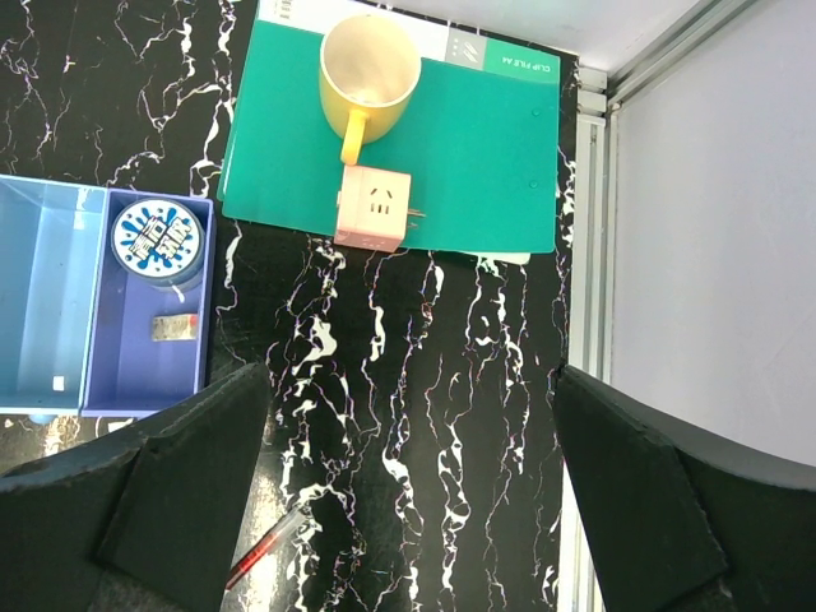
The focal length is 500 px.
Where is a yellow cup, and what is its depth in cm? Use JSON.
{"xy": [370, 66], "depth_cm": 45.5}
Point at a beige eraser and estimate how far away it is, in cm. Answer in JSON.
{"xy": [174, 328], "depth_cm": 40.5}
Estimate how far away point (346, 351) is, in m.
0.474
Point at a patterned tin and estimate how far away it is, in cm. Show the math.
Position in the image: (158, 240)
Opposite edges: (151, 279), (162, 200)
Size in the image = sqrt((162 - 151)^2 + (279 - 200)^2) = 80 px
Actual size: about 6.1 cm
Distance = focal length * actual size / size in the image = 500 * 6.1 / 80 = 38.1 cm
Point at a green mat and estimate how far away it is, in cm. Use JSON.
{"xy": [483, 140], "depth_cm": 50.7}
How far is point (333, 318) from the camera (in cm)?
47.4
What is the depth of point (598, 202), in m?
0.580
